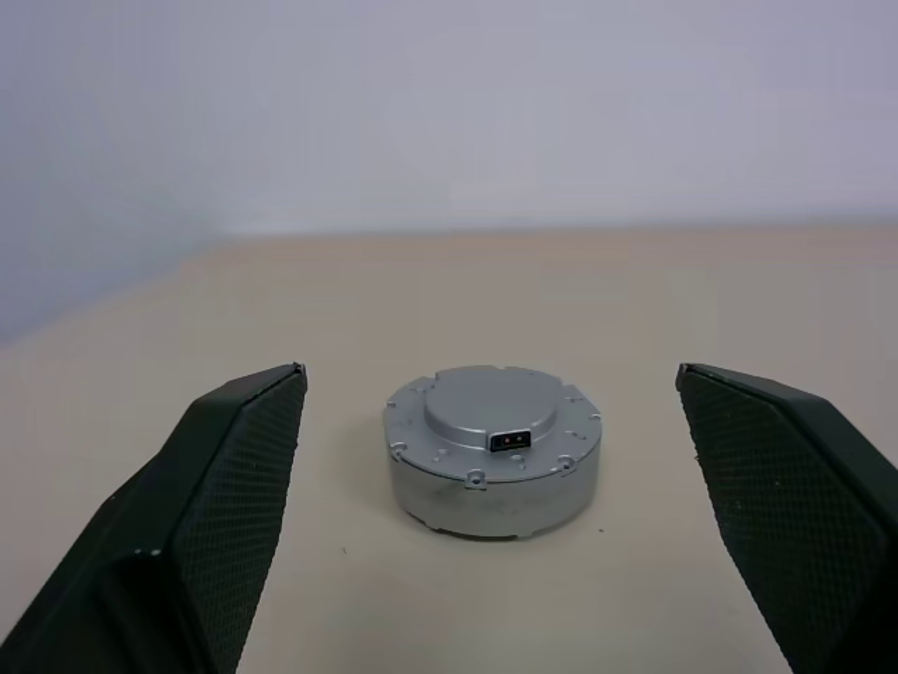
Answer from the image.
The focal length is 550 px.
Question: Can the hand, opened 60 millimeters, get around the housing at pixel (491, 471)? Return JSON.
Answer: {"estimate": false}

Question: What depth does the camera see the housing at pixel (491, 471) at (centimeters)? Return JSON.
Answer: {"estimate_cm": 19.8}

